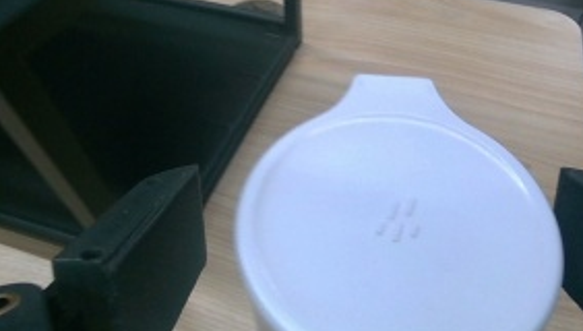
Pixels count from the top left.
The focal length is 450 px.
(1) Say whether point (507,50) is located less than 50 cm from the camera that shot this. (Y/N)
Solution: Y
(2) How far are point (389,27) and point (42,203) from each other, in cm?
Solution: 29.1
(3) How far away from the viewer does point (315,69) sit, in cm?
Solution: 35.5
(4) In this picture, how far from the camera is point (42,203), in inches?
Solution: 10.5
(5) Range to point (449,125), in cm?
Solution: 11.5
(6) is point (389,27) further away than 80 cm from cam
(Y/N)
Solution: N
